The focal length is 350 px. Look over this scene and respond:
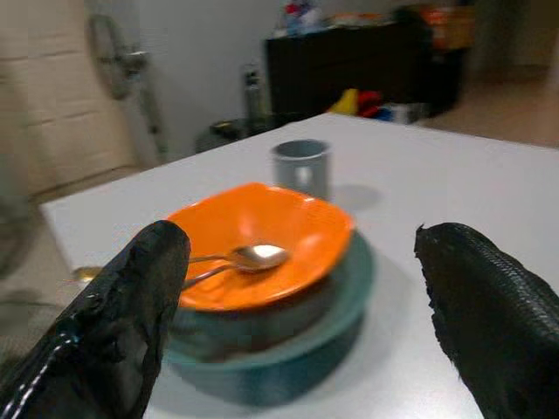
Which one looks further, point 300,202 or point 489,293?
point 300,202

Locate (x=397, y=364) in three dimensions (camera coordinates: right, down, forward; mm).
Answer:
(88, 117, 264)

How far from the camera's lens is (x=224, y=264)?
1.127 feet

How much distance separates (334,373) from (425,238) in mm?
201

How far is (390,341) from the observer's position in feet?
0.924

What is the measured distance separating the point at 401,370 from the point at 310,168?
0.245 m

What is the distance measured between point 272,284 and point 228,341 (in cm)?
6.6

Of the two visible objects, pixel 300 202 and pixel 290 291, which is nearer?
pixel 290 291

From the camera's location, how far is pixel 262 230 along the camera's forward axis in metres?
0.371

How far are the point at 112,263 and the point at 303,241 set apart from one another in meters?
0.274

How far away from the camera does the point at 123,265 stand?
0.073m

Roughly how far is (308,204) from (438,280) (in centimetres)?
26.8

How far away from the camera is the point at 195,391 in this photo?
26.0cm

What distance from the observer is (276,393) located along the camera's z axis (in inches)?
10.00

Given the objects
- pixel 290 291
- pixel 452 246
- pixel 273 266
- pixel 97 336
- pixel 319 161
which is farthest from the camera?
pixel 319 161

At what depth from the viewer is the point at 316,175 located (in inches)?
17.30

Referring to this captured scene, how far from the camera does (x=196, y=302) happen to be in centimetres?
27.1

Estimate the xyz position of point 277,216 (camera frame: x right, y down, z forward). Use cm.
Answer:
(-0.2, 1.1, 37.1)

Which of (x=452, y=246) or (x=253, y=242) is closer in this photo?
(x=452, y=246)

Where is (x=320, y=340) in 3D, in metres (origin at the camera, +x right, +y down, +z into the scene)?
(0.029, 0.094, 0.249)

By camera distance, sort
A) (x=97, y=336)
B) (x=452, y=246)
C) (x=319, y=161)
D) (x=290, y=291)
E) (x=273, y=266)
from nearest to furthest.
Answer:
(x=97, y=336), (x=452, y=246), (x=290, y=291), (x=273, y=266), (x=319, y=161)

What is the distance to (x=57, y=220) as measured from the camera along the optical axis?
20.76 inches

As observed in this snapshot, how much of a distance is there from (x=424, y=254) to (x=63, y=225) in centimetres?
53.9
